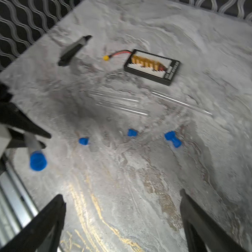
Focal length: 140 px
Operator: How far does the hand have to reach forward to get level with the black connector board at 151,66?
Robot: 350 millimetres
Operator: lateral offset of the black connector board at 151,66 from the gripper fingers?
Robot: right by 70 millimetres
